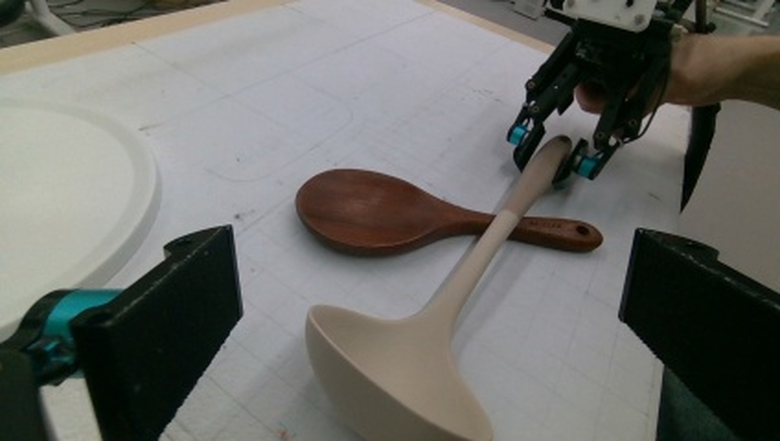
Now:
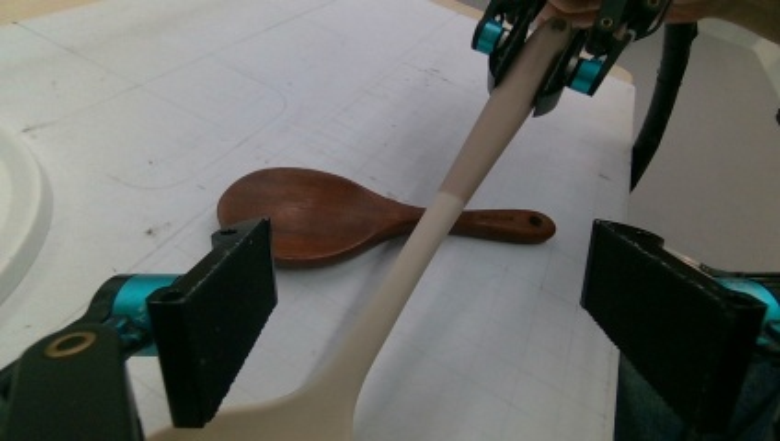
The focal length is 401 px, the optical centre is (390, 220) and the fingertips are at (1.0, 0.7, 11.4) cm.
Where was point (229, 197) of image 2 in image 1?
[305, 191]
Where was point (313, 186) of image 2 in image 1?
[377, 187]
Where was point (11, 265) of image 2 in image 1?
[132, 235]
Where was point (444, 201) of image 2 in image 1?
[505, 217]
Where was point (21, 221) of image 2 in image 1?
[140, 201]
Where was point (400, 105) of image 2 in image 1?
[455, 121]
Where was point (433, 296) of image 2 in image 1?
[484, 291]
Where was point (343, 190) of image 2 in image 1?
[403, 191]
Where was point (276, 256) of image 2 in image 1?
[346, 243]
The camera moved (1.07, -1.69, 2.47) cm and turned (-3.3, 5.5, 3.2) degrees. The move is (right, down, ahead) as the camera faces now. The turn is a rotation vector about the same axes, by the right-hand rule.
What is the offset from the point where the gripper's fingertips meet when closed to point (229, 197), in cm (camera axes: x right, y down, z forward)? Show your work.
In image 1: (305, 191)
Lens distortion: small
With the camera's turn undone = (305, 191) rotated by (3.3, -5.5, -3.2) degrees = (261, 173)
Disparity in x = 261 - 229 = 32 px
Pixels from centre = 261 - 390 = -129 px
Depth = (focal length * move right - pixels from centre * move ahead) / disparity = (401 * 1.07 - (-129) * 2.47) / 32 = (429.07 - (-318.63)) / 32 = 747.7 / 32 = 23.4 cm
Right of the camera = (x - centre x) * depth / focal length = (229 - 390) * 23.4 / 401 = -9.4 cm
Down from the camera = (y - centre y) * depth / focal length = (197 - 220) * 23.4 / 401 = -1.3 cm
Offset = (right, down, depth) - fingertips = (-9.4, -1.3, 23.4) - (1.0, 0.7, 11.4) = (-10.4, -2.0, 12.0) cm
Is that point where the fingertips would close? no
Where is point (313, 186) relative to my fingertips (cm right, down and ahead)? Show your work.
In image 1: (377, 187)
Lens distortion: small
With the camera's turn undone = (377, 187) rotated by (3.3, -5.5, -3.2) degrees = (336, 165)
Disparity in x = 336 - 313 = 23 px
Pixels from centre = 336 - 390 = -54 px
Depth = (focal length * move right - pixels from centre * move ahead) / disparity = (401 * 1.07 - (-54) * 2.47) / 23 = (429.07 - (-133.38)) / 23 = 562.45 / 23 = 24.5 cm
Right of the camera = (x - centre x) * depth / focal length = (313 - 390) * 24.5 / 401 = -4.7 cm
Down from the camera = (y - centre y) * depth / focal length = (186 - 220) * 24.5 / 401 = -2.1 cm
Offset = (right, down, depth) - fingertips = (-4.7, -2.1, 24.5) - (1.0, 0.7, 11.4) = (-5.7, -2.8, 13.1) cm
Is that point where the fingertips would close? no
